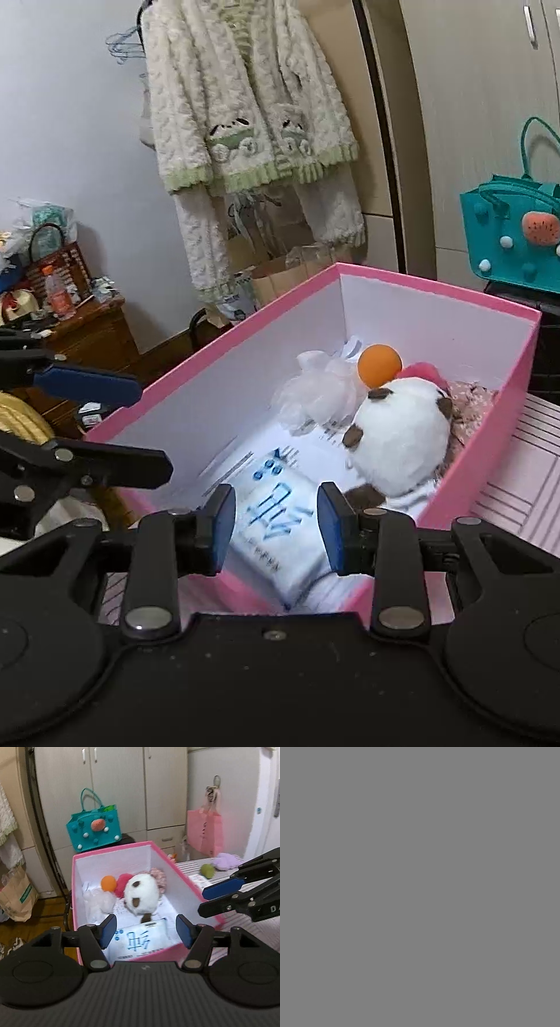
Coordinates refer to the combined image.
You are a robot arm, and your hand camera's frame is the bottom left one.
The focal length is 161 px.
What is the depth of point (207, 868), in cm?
44.6
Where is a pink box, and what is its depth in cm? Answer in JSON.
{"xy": [112, 850], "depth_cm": 38.6}
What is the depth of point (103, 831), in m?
0.864
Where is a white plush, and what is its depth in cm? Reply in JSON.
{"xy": [140, 895], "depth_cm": 31.5}
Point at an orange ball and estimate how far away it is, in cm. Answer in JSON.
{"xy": [108, 883], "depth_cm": 36.5}
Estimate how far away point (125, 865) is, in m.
0.420
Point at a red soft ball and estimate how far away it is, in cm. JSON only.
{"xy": [122, 881], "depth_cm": 37.9}
